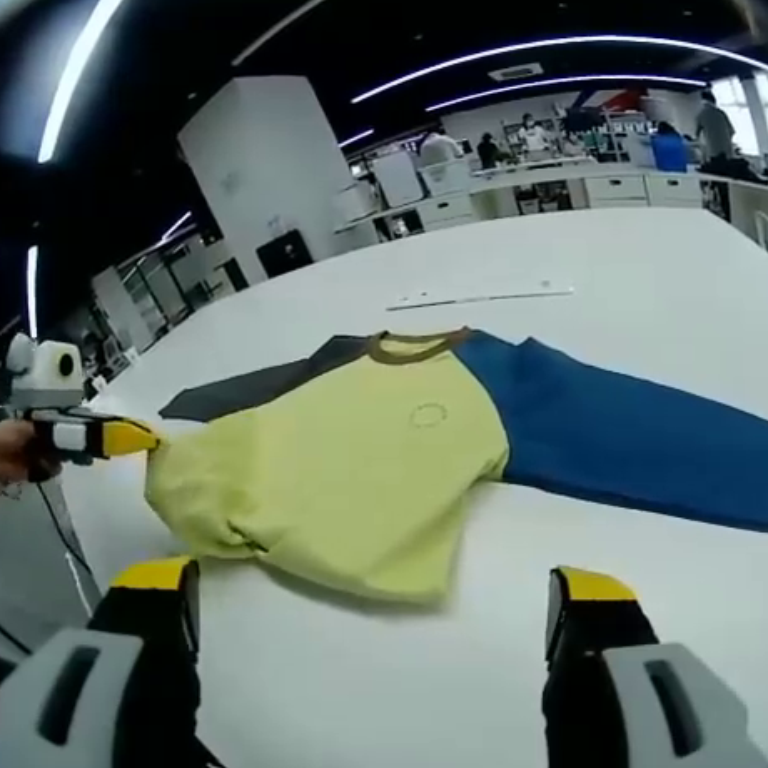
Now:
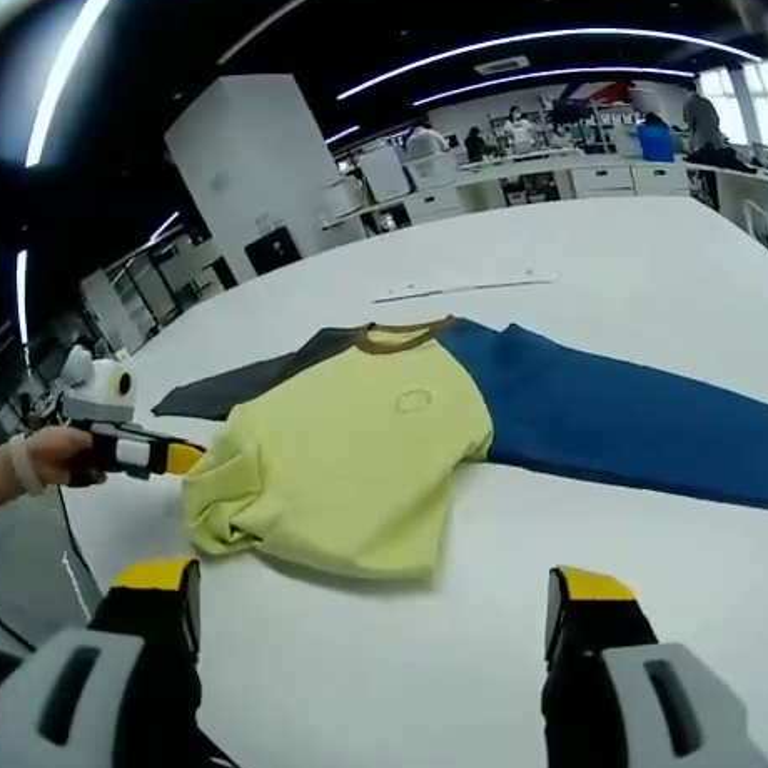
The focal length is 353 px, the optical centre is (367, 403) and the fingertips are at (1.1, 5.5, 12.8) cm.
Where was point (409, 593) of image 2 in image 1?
[419, 616]
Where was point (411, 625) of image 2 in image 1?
[419, 644]
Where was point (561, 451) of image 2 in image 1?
[579, 472]
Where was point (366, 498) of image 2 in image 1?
[377, 515]
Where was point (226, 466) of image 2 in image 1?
[230, 473]
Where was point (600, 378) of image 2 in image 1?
[618, 396]
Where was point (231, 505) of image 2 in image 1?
[235, 511]
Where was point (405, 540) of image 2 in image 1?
[416, 560]
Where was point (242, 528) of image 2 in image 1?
[246, 534]
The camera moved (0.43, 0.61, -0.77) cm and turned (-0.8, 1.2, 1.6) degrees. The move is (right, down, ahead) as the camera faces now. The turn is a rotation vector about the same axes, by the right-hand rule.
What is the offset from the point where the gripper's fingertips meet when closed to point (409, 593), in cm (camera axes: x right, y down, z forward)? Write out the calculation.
Same point in image 1: (419, 616)
Lens distortion: too large to triangulate
Estimated depth ≈ 17.9 cm
Right of the camera ≈ 2.4 cm
Down from the camera ≈ 10.8 cm
From the fingertips = (right, down, depth) - fingertips = (2.4, 10.8, 17.9) - (1.1, 5.5, 12.8) = (1.3, 5.3, 5.1) cm
Between the fingers? no
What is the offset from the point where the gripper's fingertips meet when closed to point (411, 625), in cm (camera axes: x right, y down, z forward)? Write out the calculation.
Same point in image 1: (419, 644)
Lens distortion: too large to triangulate
Estimated depth ≈ 16.2 cm
Right of the camera ≈ 2.4 cm
Down from the camera ≈ 12.0 cm
From the fingertips = (right, down, depth) - fingertips = (2.4, 12.0, 16.2) - (1.1, 5.5, 12.8) = (1.3, 6.5, 3.4) cm
Between the fingers? no
